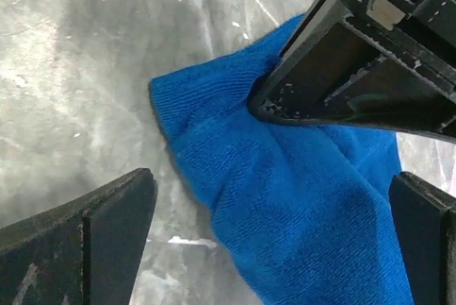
distance, fingertips to the blue towel at pixel <288, 181> - 1 in
